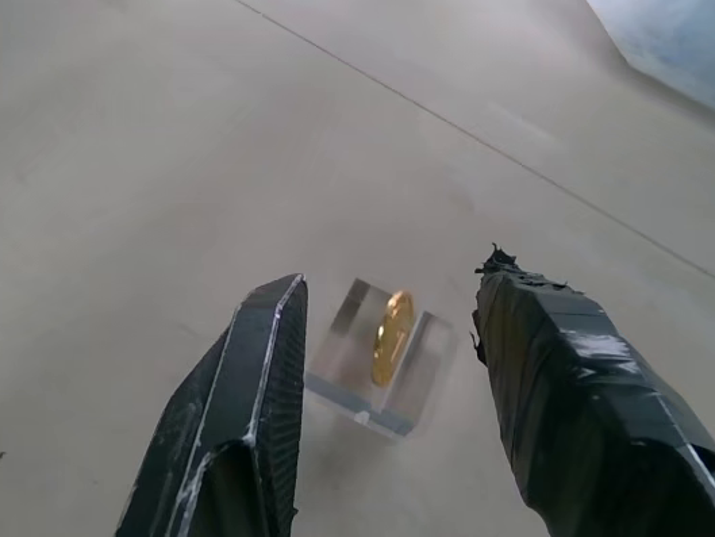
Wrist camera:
**Question:** What's the camera depth reading for point 96,211 (cm)? Number only.
**Answer:** 15.4

**Question:** Tell me the distance between the camera and point 2,102. Measure in cm. Number only.
**Answer:** 16.6

**Question:** what depth is point 72,43 at
Measure in cm. Number only.
**Answer:** 18.6

**Question:** If you measured from the camera, would point 392,516 or point 560,126 be closer?
**Answer:** point 392,516

**Question:** What is the depth value of point 12,378 (cm)? Number only.
**Answer:** 12.7

**Question:** How far back from the lens is point 523,188 (cm)? Number only.
**Answer:** 19.6

**Question:** Give me the direct distance from point 72,43 to point 12,378. Measure in cm. Number only.
**Answer:** 12.5

**Question:** How far are point 2,102 and point 392,516 from each other (cm)? Number only.
**Answer:** 17.2

